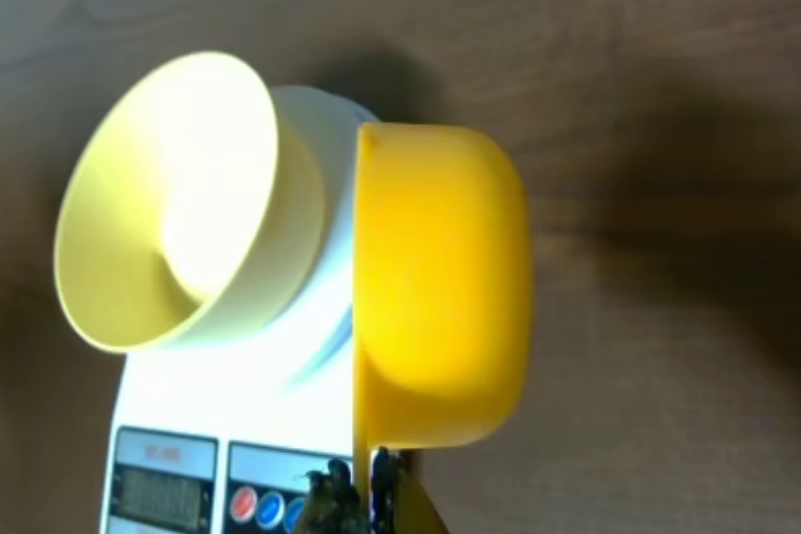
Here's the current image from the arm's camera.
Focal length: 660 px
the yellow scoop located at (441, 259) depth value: 10.2 cm.
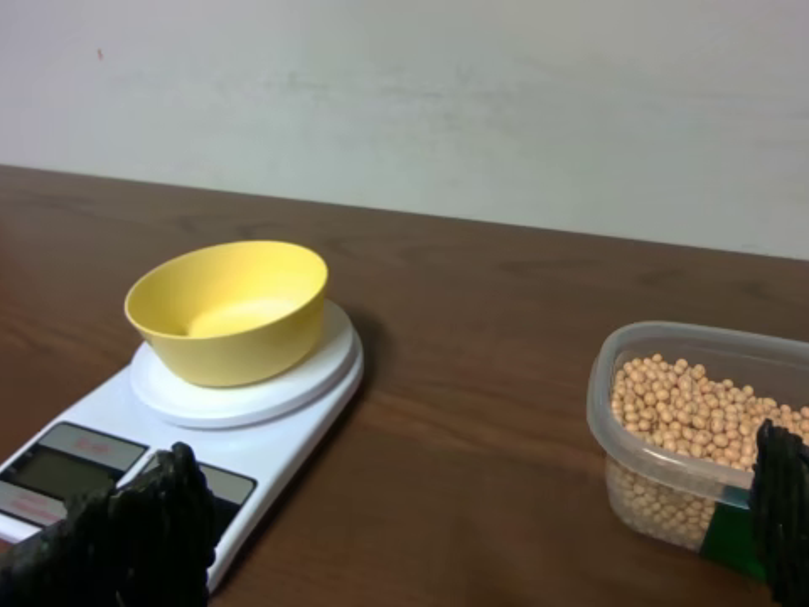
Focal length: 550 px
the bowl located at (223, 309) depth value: 38.0 cm.
